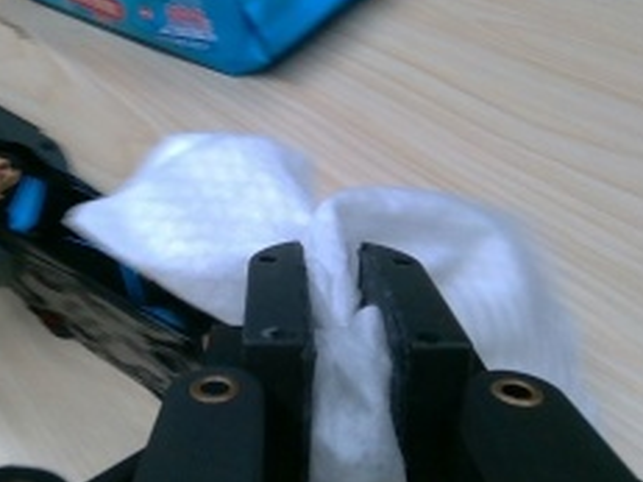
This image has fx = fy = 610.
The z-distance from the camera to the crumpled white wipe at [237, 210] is 101 mm.
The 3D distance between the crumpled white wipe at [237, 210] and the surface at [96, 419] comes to 108 mm.
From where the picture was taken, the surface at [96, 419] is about 175 mm away.
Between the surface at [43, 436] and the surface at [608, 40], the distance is 285 mm.
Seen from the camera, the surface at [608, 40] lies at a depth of 289 mm.
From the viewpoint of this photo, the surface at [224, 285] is 96 mm away.
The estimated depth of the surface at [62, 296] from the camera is 159 mm.
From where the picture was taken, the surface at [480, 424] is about 65 mm away.
